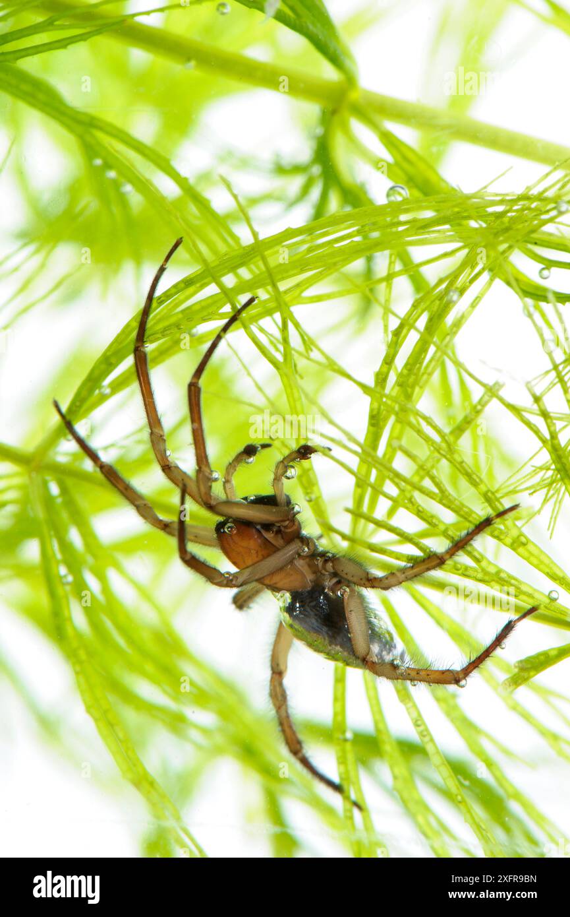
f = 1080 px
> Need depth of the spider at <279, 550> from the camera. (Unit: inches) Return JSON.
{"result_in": 2.2}
